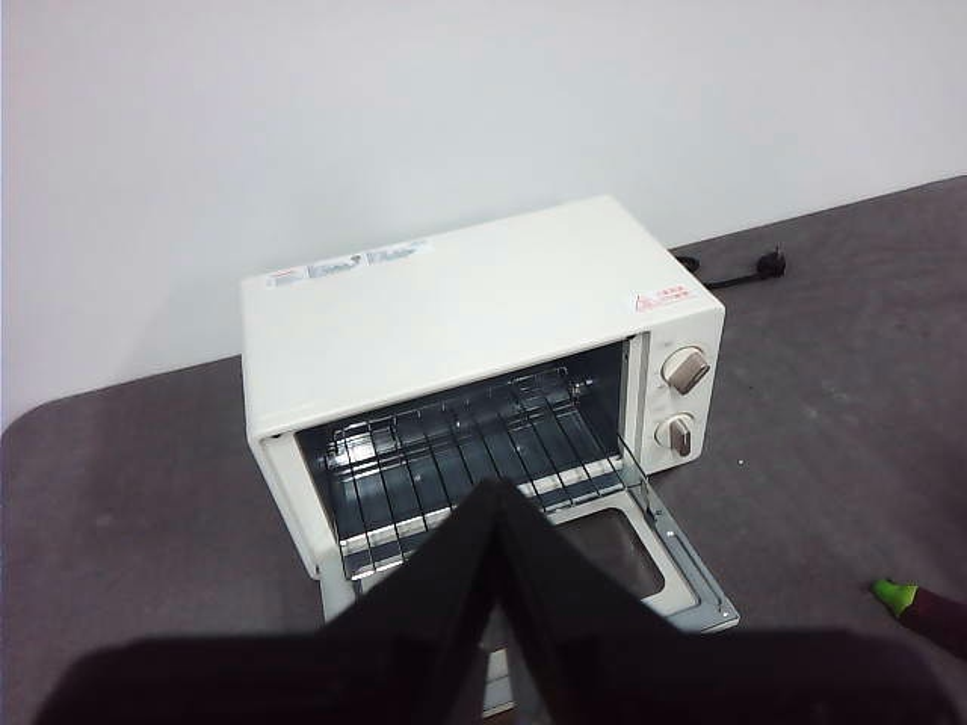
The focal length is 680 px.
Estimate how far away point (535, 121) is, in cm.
80.0
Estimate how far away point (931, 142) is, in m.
0.994
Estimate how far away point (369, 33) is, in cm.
69.0
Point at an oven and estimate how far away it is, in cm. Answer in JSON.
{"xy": [470, 323], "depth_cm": 52.6}
